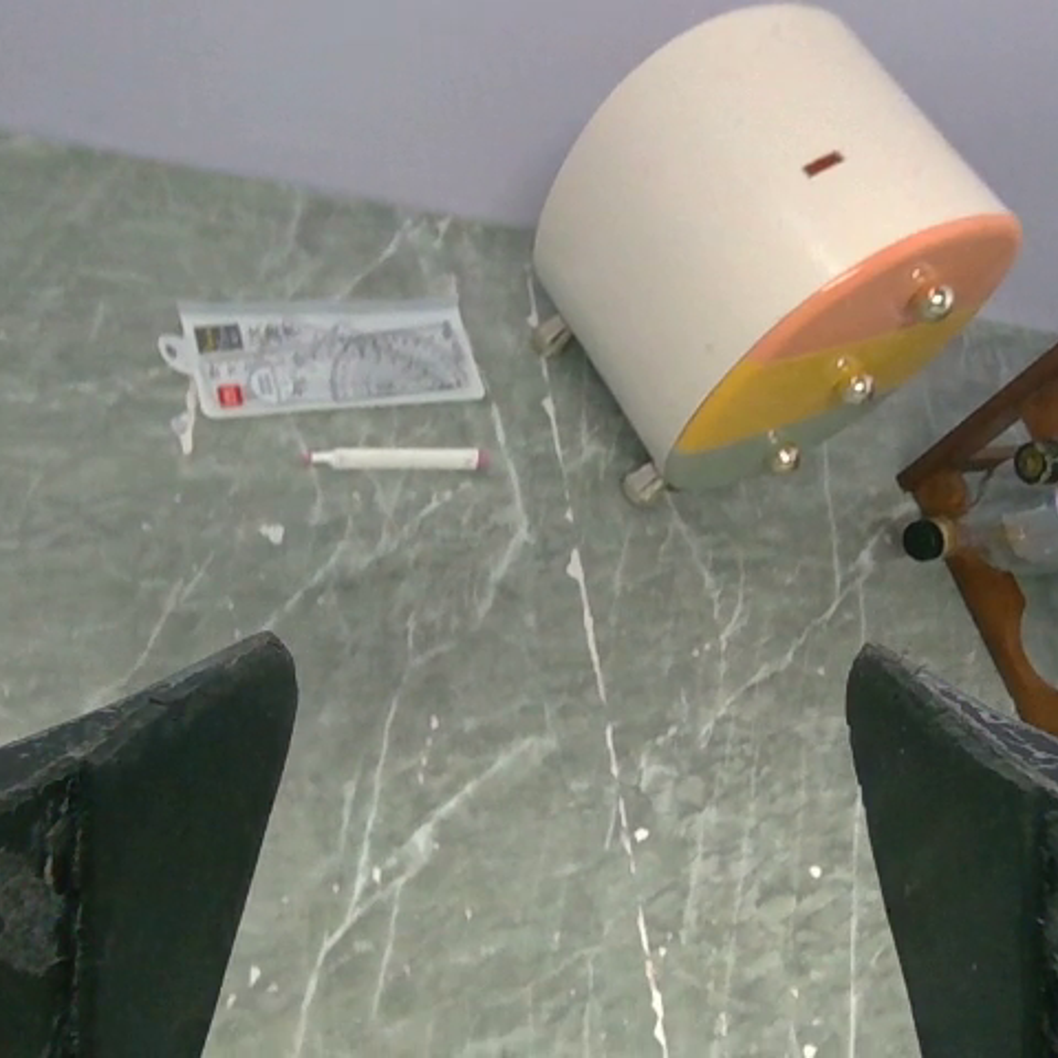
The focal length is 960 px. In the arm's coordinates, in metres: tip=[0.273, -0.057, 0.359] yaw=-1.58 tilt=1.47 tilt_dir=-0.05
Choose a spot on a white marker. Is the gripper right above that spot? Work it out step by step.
White marker: at (351, 457)
Going straight down, the gripper lands at: (269, 964)
Gap right in the image ≈ -0.008 m (measured in the arm's xy plane; from this camera angle, the point appears right of the landing spot)
Gap up in the image ≈ 0.272 m
Image right, in the arm's axes = (cos(yaw), sin(yaw)) = (cos(-1.58), sin(-1.58)) = (-0.009, -1.000)
Image up, in the arm's axes = (-sin(yaw), cos(yaw)) = (1.000, -0.009)
Move = gap right × image right + gap up × image up = -0.008 × (-0.009, -1.000) + 0.272 × (1.000, -0.009) = (0.272, 0.006) m
Target = tip + move = (0.273, -0.057) + (0.272, 0.006) = (0.545, -0.051) m
Length of the move = √(0.272² + 0.006²) = 0.272 m
Lined up (within 0.02 m)? 0.272 ≥ 0.02, so no
